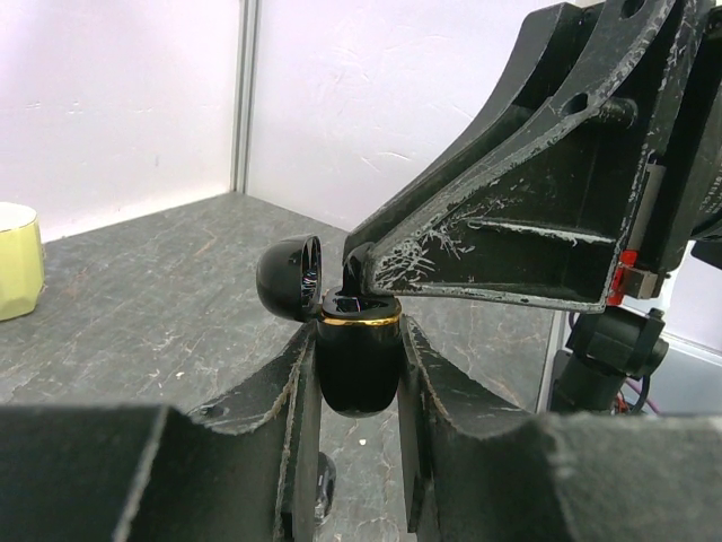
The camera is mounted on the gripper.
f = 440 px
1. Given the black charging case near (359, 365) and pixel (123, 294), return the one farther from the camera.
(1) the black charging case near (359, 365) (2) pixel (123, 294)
(2) pixel (123, 294)
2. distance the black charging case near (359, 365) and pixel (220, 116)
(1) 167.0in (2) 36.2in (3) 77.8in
(2) 36.2in
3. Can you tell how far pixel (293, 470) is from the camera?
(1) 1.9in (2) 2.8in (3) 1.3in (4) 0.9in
(2) 2.8in
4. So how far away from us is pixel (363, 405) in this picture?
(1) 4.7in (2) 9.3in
(1) 4.7in
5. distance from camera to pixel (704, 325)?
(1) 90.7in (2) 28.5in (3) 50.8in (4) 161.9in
(2) 28.5in
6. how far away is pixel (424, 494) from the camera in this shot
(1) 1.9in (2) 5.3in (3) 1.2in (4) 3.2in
(4) 3.2in
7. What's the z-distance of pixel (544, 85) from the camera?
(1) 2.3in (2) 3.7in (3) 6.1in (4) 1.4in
(3) 6.1in
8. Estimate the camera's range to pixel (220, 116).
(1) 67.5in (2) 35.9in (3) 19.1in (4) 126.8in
(2) 35.9in
